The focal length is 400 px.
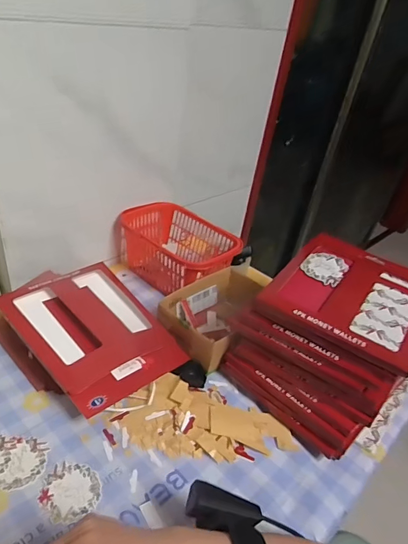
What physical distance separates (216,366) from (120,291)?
199mm

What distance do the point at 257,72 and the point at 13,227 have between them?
748mm

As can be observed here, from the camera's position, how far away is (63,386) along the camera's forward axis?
1.576 ft

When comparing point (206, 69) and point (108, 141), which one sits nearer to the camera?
point (108, 141)

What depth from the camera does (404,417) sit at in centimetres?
58.3

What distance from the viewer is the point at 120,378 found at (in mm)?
531

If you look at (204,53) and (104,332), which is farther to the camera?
(204,53)

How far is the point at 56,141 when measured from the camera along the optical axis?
630 mm

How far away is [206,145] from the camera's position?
3.683 ft

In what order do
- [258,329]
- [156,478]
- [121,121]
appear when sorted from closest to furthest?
[156,478]
[258,329]
[121,121]

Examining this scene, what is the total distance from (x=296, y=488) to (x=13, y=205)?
0.56m

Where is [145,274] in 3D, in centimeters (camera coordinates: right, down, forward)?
(-11.5, 0.7, 77.4)

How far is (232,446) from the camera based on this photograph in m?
0.50

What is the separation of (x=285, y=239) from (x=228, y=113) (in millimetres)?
809

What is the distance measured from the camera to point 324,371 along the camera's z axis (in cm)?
49.3

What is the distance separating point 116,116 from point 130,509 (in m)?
0.58

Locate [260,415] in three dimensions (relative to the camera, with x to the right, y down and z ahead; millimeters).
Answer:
(78, 200, 544)

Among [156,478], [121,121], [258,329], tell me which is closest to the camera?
[156,478]

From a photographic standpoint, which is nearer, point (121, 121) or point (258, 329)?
point (258, 329)

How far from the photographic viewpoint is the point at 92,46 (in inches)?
23.56

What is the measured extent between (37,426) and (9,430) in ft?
0.11

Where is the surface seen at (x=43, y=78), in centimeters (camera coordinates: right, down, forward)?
(-22.7, -27.0, 57.2)

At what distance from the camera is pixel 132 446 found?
483 mm
